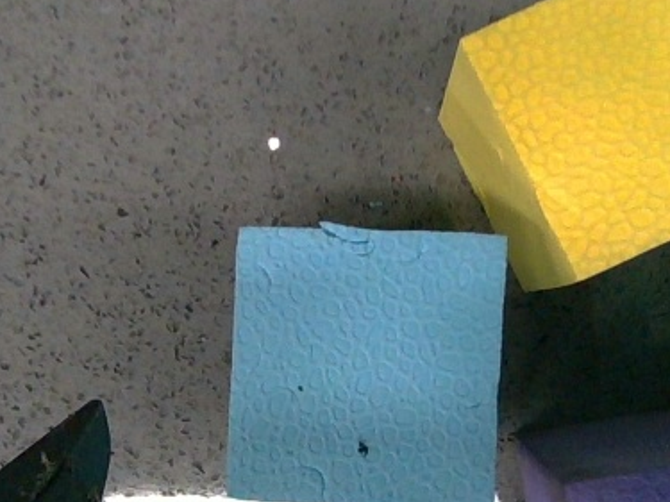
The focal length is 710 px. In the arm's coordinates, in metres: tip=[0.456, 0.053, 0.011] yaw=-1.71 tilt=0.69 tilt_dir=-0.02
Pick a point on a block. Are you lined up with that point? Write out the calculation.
Block: pixel (628, 109)
Where the gripper would land if lowered straight down: (389, 404)
Gap right in the picture ≈ 0.049 m
Gap up in the picture ≈ 0.061 m
Picture right, in the arm's axes = (cos(yaw), sin(yaw)) = (cos(-1.71), sin(-1.71)) = (-0.139, -0.990)
Picture up, in the arm's axes = (-sin(yaw), cos(yaw)) = (0.990, -0.139)
Move = gap right × picture right + gap up × picture up = 0.049 × (-0.139, -0.990) + 0.061 × (0.990, -0.139) = (0.054, -0.057) m
Goal = tip + move = (0.456, 0.053) + (0.054, -0.057) = (0.510, -0.004) m
Length of the move = √(0.054² + (-0.057)²) = 0.079 m
Lined up (within 0.02 m)? 0.079 ≥ 0.02, so no
